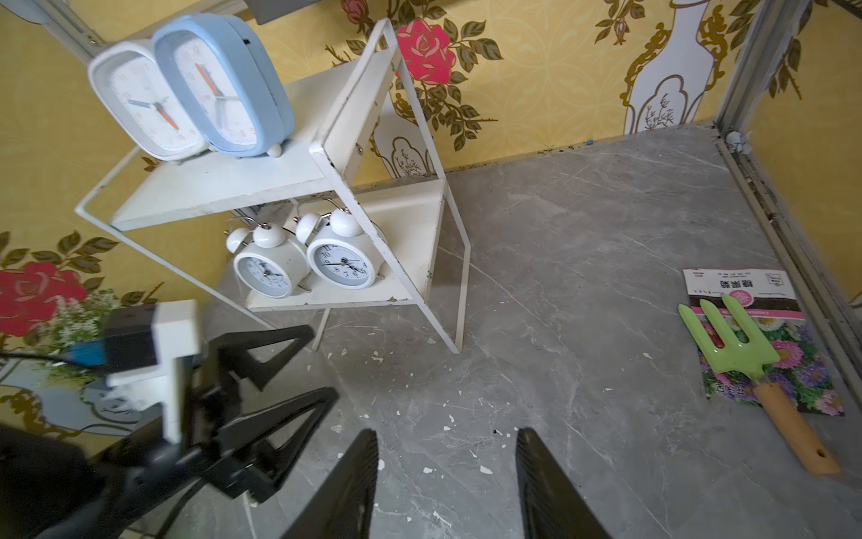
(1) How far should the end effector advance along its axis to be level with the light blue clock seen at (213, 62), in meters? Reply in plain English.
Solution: In the pointing direction, the distance still to close between the jaws and the light blue clock seen at (213, 62) is 0.216 m.
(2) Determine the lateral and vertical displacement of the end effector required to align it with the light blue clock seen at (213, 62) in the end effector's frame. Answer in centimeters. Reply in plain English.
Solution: In the gripper's frame, pointing the fingers straight at the light blue clock seen at (213, 62) calls for a shift of 18.0 cm left and 11.8 cm up.
